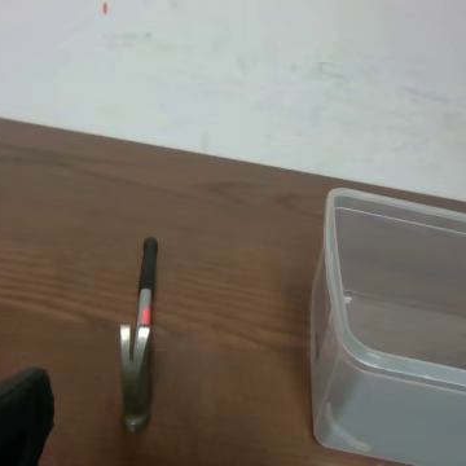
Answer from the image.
The box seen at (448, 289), left of the hand or right of it? Tell me briefly. Answer: Right, judging by the image.
